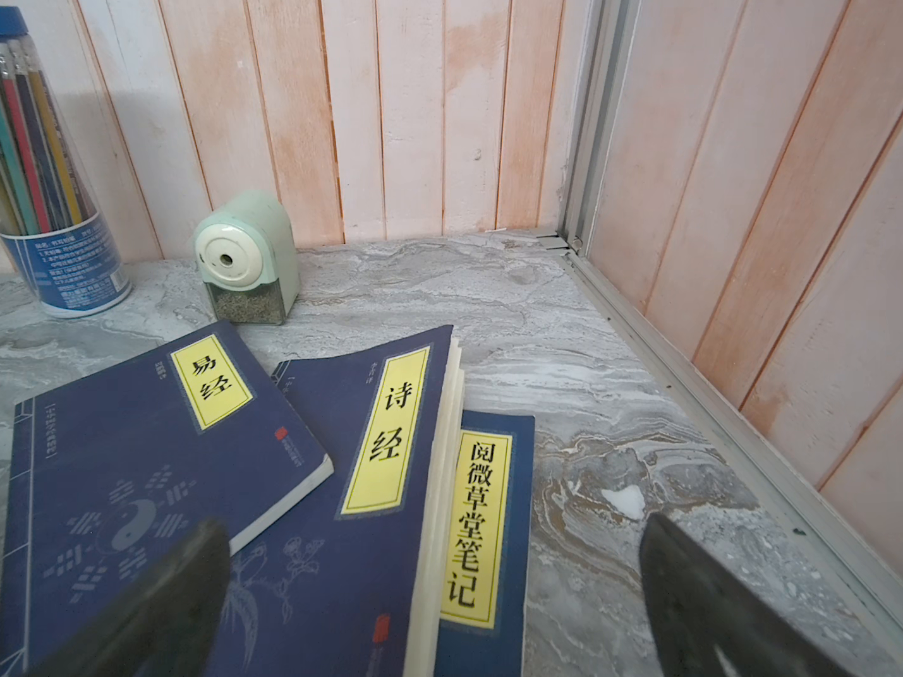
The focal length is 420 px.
To list the yellow label at (379, 474) after the navy book at (172, 440) when naming things across the image from one edge to the other, which edge, right or left, do you begin at? left
If the wrist turned the camera toward the navy book at (172, 440), would it be turning left or right? left
